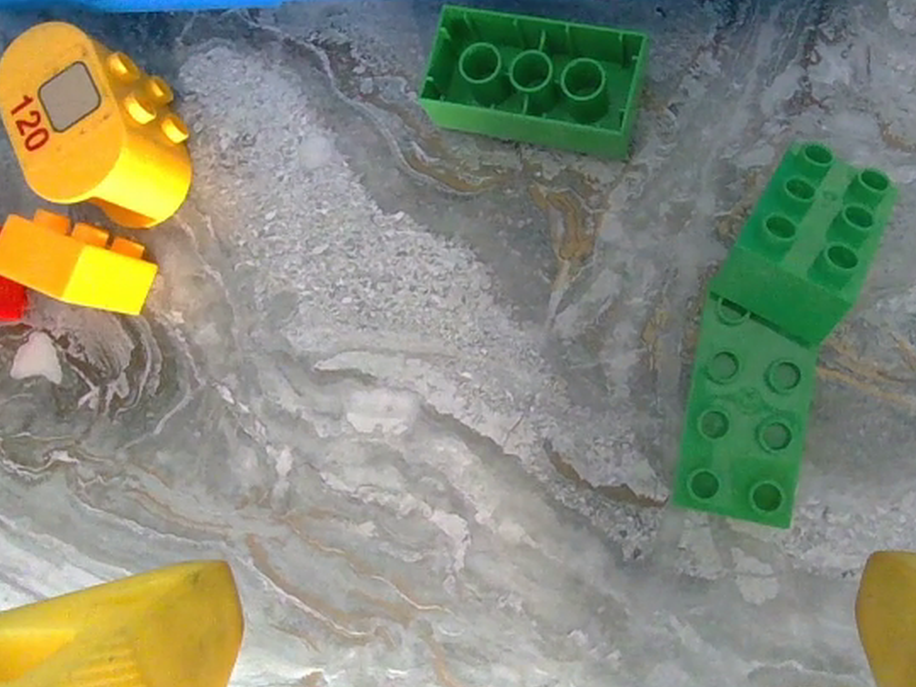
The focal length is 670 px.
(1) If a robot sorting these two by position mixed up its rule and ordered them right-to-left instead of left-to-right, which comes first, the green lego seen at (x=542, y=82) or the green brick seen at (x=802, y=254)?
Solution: the green brick
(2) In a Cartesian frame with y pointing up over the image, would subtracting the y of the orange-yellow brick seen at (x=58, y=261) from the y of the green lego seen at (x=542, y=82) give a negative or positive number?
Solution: positive
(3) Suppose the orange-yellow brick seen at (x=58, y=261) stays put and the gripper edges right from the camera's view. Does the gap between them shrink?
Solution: no
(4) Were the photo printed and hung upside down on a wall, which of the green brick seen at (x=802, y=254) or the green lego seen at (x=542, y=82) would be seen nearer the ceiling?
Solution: the green brick
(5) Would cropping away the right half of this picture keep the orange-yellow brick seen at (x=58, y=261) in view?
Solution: yes
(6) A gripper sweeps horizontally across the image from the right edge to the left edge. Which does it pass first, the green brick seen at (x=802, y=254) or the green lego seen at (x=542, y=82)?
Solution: the green brick
